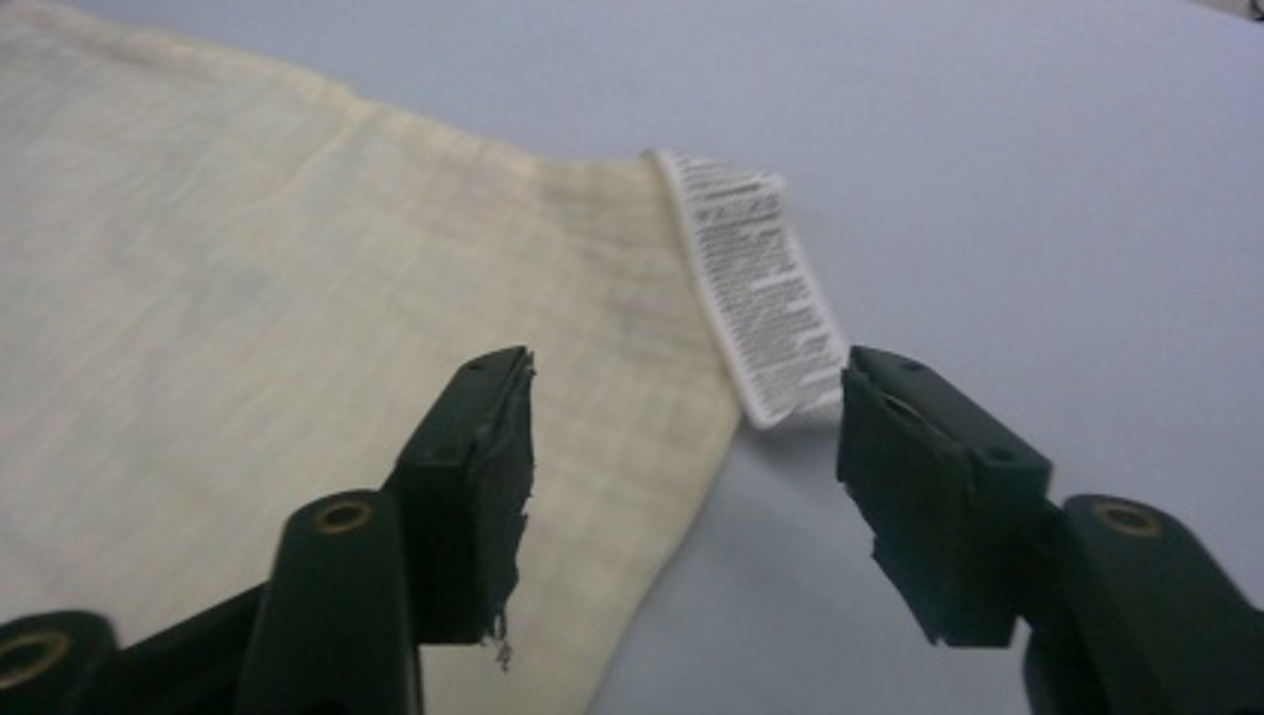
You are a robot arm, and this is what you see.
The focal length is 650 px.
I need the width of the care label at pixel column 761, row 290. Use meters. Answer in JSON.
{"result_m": 0.032}
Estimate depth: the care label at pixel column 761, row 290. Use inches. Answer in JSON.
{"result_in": 6.7}
